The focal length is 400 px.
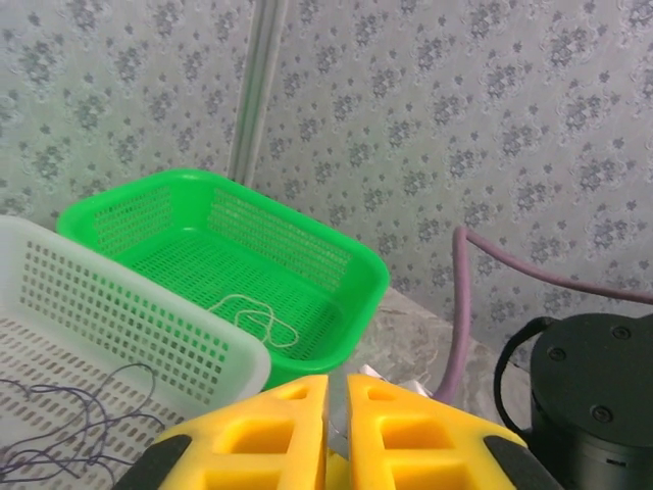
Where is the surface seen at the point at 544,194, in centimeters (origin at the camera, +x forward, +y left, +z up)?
(58.8, -31.5, 7.6)

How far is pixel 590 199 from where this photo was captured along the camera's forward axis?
560mm

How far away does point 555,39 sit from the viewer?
0.521m

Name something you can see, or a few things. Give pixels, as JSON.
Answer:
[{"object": "green basket", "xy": [352, 306]}, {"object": "pale cable", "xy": [255, 314]}]

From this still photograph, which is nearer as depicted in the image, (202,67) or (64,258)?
(64,258)

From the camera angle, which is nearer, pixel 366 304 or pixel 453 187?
pixel 366 304

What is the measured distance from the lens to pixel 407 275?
75.6cm

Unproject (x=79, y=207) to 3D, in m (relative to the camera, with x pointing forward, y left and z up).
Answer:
(0.478, 0.304, 0.046)

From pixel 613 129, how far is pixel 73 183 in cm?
75.5

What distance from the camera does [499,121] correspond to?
0.589 m

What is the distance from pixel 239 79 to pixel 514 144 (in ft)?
1.651

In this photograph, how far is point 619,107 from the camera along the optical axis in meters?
0.510

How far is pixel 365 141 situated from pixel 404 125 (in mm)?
78

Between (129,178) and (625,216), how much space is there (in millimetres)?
753

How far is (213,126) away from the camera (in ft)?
2.499

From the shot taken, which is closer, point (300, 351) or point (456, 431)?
point (456, 431)

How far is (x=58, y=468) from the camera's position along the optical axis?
0.335 metres

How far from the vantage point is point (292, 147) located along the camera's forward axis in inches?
31.45
